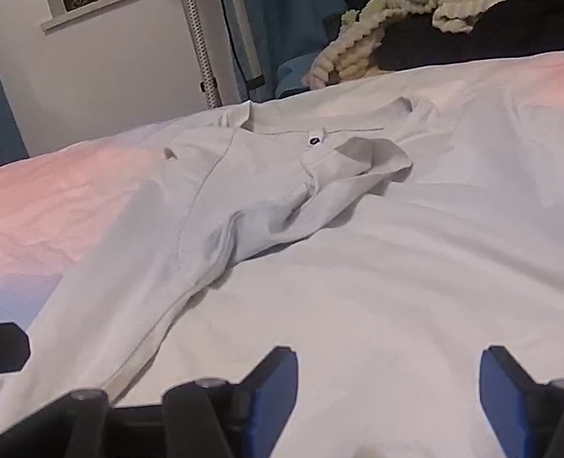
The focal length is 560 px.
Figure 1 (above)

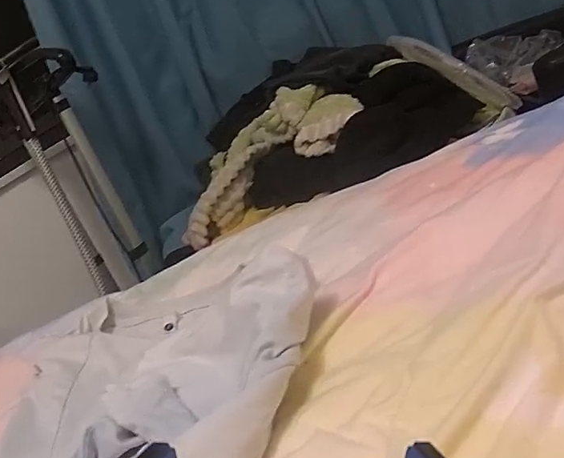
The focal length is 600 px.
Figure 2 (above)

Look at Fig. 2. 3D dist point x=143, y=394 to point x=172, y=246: 107.5 cm.
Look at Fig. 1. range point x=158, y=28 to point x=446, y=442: 171.7 cm.
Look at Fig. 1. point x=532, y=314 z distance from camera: 24.3 cm.
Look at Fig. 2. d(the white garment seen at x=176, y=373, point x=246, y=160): 95.1 cm.
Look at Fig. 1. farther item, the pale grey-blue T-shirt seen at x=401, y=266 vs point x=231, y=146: Point x=231, y=146.
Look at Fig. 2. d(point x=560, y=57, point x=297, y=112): 59.5 cm.
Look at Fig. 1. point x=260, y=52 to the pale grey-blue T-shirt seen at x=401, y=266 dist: 120.1 cm.
